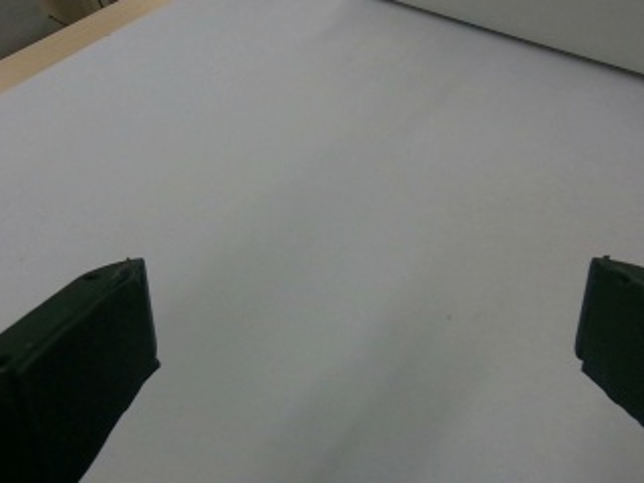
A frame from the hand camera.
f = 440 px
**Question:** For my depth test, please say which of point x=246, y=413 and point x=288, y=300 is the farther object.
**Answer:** Point x=288, y=300.

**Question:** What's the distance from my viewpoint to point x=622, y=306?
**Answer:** 3.1 inches.

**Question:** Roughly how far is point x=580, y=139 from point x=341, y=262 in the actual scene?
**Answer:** 6.4 inches.

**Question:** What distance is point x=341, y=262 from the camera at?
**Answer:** 8.5 inches.

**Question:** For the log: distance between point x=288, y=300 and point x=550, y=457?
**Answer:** 4.8 inches.

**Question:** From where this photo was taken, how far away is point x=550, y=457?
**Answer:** 6.2 inches.

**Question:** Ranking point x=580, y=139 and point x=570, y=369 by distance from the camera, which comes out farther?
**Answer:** Point x=580, y=139.

